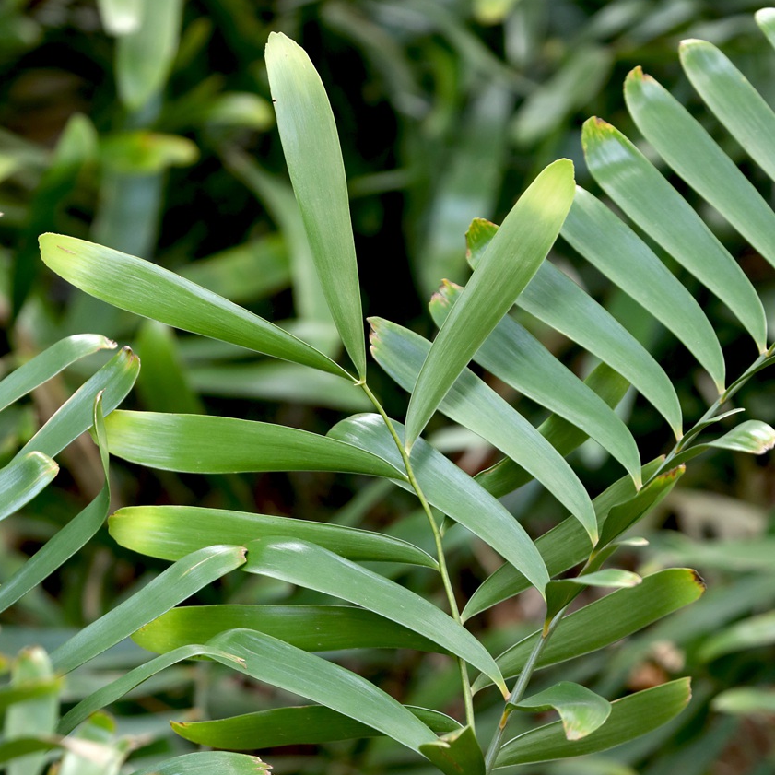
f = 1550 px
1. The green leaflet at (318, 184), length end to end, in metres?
0.125
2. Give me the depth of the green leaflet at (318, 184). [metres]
0.544
